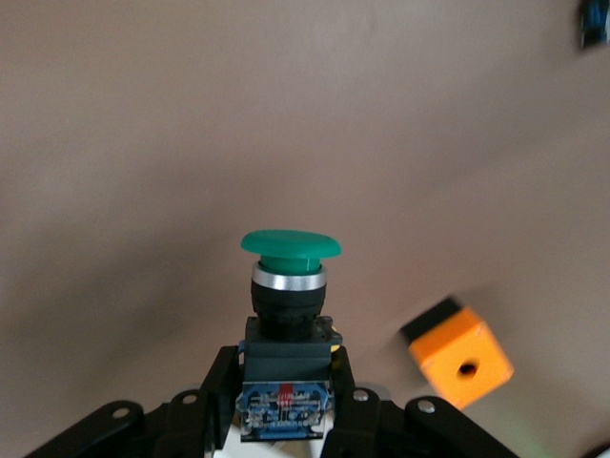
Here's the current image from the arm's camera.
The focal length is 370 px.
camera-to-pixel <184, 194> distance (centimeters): 34.4
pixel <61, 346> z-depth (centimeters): 37.4
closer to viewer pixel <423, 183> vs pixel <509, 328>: pixel <423, 183>
